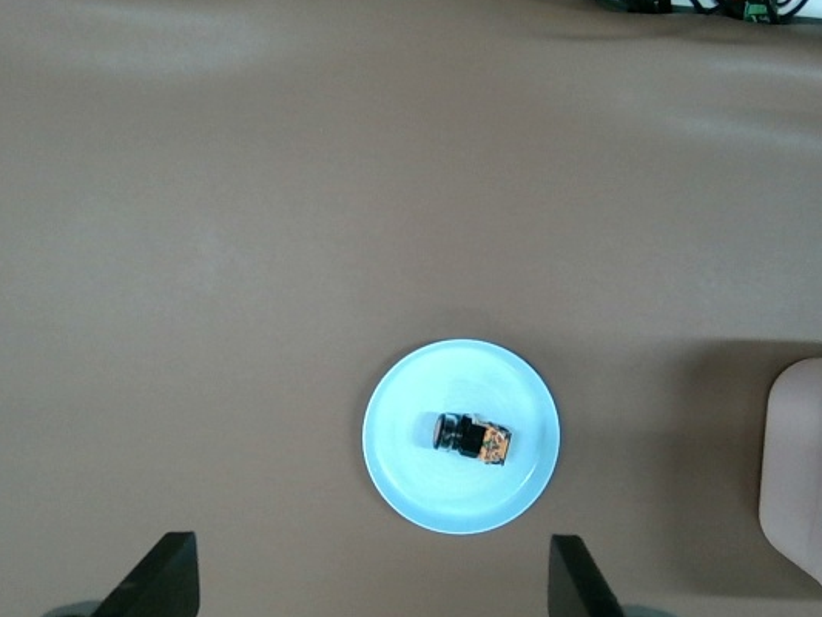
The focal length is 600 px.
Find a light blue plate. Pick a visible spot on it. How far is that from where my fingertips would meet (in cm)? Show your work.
Where the fingertips would meet: pixel (373, 567), depth ≈ 16.4 cm
Light blue plate: pixel (448, 492), depth ≈ 58.1 cm
Forward = object depth − fingertip depth = 58.1 − 16.4 = 41.7 cm
Right of the fingertips ≈ 4.7 cm
Down from the fingertips ≈ 8.5 cm
Total distance = √(forward² + right² + down²) = √(41.7² + 4.7² + 8.5²) = 42.8 cm
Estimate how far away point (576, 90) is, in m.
0.571
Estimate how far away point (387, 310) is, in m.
0.577
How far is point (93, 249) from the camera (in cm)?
56.7
